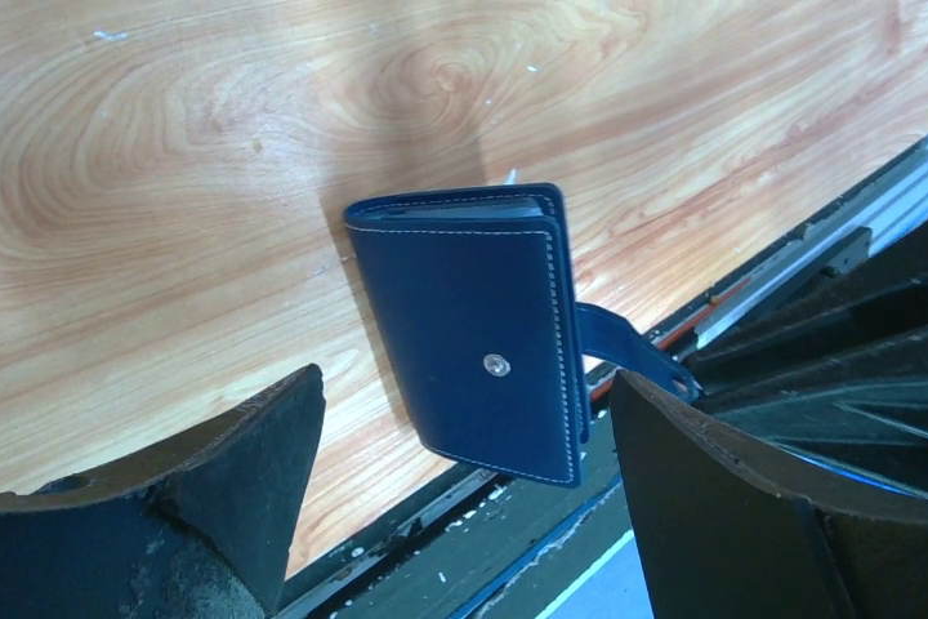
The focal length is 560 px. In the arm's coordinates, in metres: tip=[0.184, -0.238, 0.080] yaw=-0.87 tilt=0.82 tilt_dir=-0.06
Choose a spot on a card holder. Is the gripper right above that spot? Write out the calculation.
Card holder: at (490, 332)
Going straight down, the gripper lands at: (348, 309)
Error right in the image ≈ 0.027 m
Error up in the image ≈ 0.001 m
Image right, in the arm's axes = (cos(yaw), sin(yaw)) = (cos(-0.87), sin(-0.87)) = (0.645, -0.764)
Image up, in the arm's axes = (-sin(yaw), cos(yaw)) = (0.764, 0.645)
Move = error right × image right + error up × image up = 0.027 × (0.645, -0.764) + 0.001 × (0.764, 0.645) = (0.018, -0.020) m
Goal = tip + move = (0.184, -0.238) + (0.018, -0.020) = (0.202, -0.258) m
Length of the move = √(0.018² + (-0.020)²) = 0.027 m
Lined up (within 0.02 m)? 0.027 ≥ 0.02, so no
